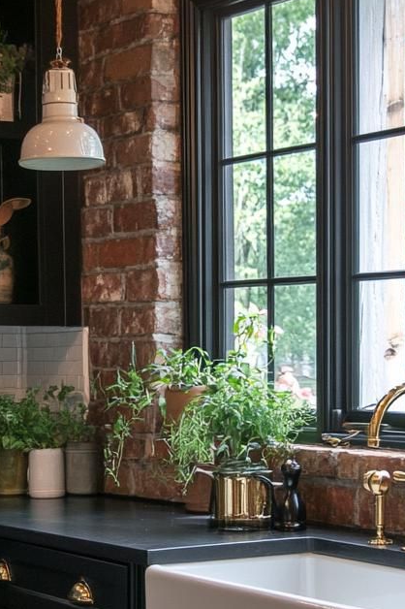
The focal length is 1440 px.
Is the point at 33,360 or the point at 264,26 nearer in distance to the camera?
the point at 264,26

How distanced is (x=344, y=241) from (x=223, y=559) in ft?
3.02

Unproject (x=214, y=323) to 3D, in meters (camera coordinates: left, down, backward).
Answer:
(-0.03, 0.05, -4.13)

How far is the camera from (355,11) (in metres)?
3.65

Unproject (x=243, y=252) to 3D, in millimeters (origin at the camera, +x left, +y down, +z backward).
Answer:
(-115, -144, -4055)

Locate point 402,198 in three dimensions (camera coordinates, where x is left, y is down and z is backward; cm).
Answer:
(-48, -25, -349)

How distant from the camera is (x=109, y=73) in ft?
14.3

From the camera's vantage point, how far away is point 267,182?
3.94 meters

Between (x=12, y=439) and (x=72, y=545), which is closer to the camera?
(x=72, y=545)

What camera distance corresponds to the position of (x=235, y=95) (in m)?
4.09

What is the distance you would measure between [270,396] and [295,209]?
0.57 m

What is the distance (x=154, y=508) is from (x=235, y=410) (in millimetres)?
570

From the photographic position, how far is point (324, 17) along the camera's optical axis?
3.68 m

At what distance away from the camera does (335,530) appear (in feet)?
11.1

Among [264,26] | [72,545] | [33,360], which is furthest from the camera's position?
[33,360]

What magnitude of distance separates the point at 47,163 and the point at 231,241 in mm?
732

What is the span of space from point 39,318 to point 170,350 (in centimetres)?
49

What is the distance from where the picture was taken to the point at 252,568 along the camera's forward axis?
10.5 feet

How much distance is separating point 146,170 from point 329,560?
1.45m

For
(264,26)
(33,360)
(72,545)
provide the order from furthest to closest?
1. (33,360)
2. (264,26)
3. (72,545)

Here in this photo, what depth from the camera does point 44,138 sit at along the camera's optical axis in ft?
11.4

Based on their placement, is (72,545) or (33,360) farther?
(33,360)

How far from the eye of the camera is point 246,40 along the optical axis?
404 centimetres
